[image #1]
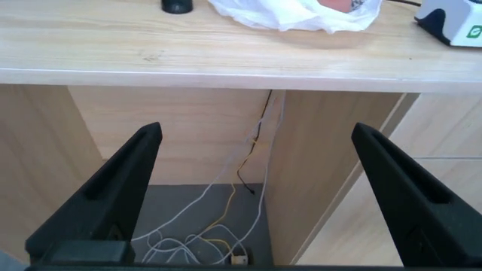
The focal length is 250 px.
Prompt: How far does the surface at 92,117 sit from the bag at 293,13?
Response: 0.825 meters

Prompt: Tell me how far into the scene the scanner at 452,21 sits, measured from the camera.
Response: 0.349 meters

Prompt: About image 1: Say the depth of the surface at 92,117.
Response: 0.891 meters

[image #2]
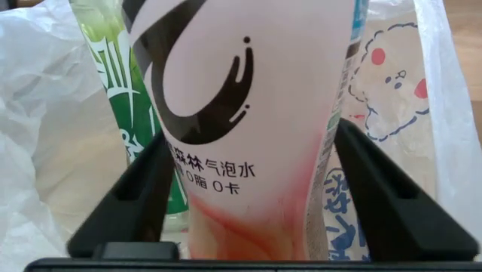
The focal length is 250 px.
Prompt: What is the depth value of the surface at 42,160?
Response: 0.157 meters

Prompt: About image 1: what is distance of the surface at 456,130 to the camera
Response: 0.406 meters

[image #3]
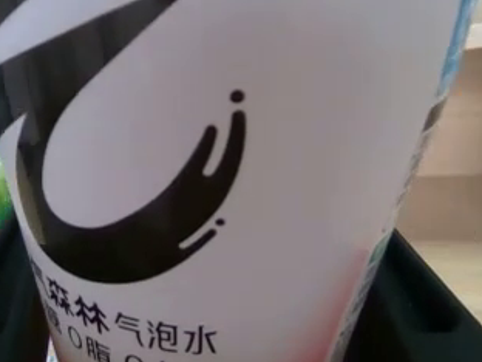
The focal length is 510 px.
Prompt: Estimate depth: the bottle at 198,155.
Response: 0.058 meters

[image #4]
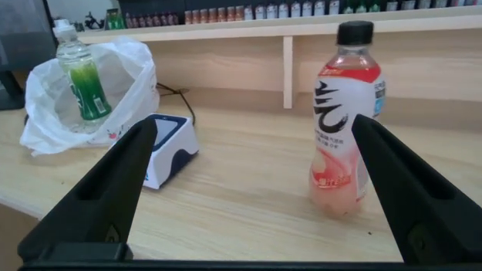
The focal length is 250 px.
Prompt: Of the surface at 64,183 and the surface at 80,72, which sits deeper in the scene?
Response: the surface at 80,72

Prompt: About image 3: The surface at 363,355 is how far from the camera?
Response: 0.095 meters

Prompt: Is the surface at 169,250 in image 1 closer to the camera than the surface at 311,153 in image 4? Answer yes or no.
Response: no

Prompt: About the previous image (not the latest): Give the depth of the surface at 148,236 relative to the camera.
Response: 0.062 meters

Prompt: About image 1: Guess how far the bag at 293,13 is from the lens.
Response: 0.328 meters

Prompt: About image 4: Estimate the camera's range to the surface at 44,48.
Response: 0.723 meters

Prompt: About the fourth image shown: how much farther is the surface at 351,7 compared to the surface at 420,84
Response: 1.124 meters

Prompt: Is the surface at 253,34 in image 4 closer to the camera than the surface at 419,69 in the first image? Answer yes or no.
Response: no

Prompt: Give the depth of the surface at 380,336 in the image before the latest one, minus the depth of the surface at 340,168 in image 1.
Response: -0.408 meters

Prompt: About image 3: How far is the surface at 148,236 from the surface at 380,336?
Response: 0.048 meters

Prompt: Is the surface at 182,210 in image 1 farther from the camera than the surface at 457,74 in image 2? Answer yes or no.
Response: yes

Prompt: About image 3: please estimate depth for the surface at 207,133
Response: 0.057 meters

